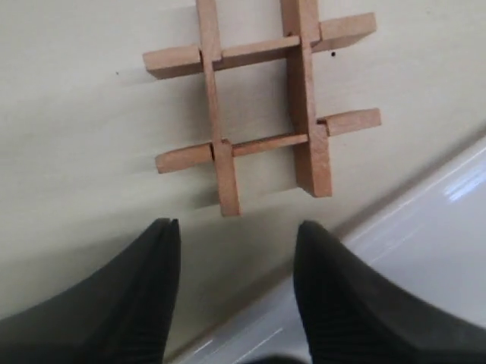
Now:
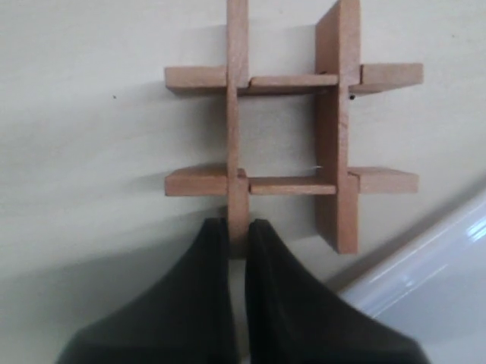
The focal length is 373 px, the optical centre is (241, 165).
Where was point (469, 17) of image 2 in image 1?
out of view
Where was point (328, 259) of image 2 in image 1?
[309, 208]
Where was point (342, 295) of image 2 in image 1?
hidden
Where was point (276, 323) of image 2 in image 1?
on the gripper
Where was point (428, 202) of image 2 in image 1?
[399, 155]
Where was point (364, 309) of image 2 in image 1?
hidden
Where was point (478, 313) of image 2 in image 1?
[445, 255]
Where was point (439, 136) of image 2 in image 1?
[408, 96]
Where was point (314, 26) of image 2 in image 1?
out of view
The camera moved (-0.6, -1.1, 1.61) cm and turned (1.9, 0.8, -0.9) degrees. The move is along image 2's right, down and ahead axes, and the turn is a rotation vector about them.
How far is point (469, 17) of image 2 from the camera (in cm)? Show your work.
Same point in image 1: out of view, so can't triangulate
Depth ≈ 13.1 cm
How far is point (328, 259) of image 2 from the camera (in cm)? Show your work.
Same point in image 1: (309, 208)
Lens distortion: small
Corrected for the turn = (309, 208) rotated by (-1.9, -0.8, 0.9) degrees = (303, 221)
Disparity in y = 221 - 259 = -38 px
Pixels from centre = 221 - 165 = 56 px
Depth = (focal length · move down - pixels from centre · move ahead) / disparity = (373 · (-1.1) - 56 · 1.61) / (-38) = (-410.3 - 90.16) / (-38) = -500.46 / (-38) = 13.2 cm
